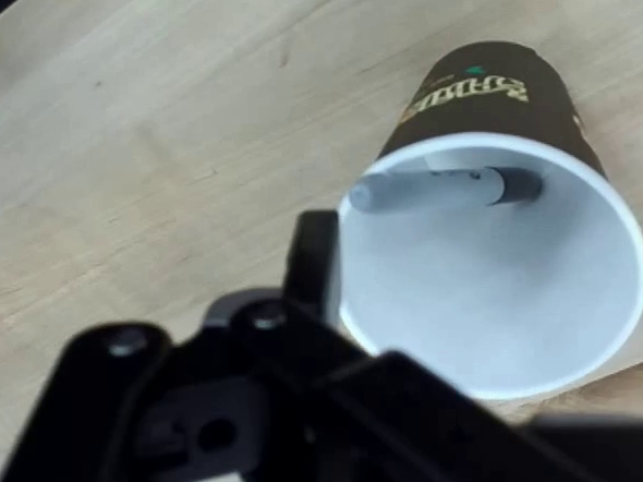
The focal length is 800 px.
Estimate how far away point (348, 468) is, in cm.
9.6
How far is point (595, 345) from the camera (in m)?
0.230
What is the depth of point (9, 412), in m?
0.432
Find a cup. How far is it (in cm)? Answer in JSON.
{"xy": [493, 274], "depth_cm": 28.0}
